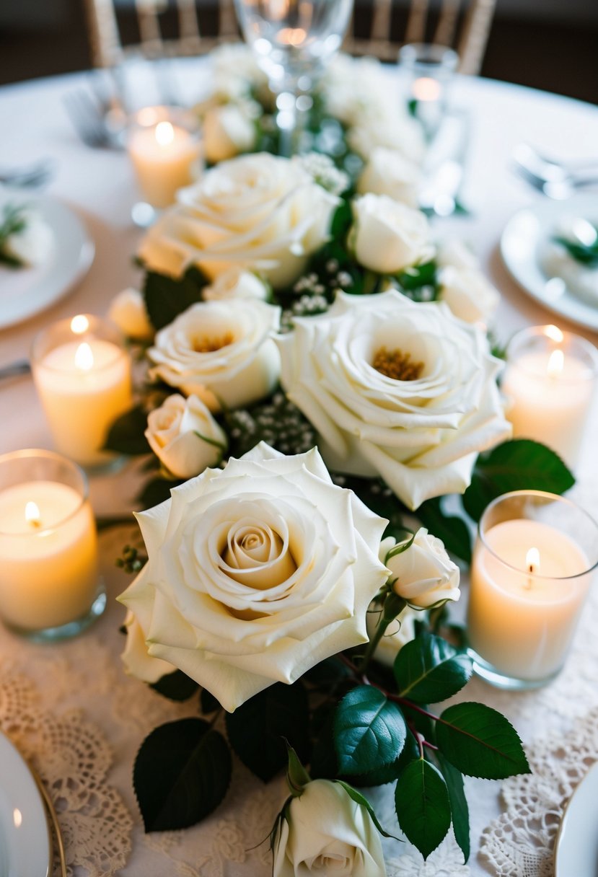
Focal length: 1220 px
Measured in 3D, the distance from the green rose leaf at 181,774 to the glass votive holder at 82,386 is 23.5 cm.
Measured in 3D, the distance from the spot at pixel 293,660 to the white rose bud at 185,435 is 13.7 cm.
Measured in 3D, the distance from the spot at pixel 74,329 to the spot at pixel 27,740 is 25.3 cm.
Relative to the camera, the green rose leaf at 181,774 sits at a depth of 52.0 cm.
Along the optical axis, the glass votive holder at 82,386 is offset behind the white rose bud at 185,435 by 11.6 cm.
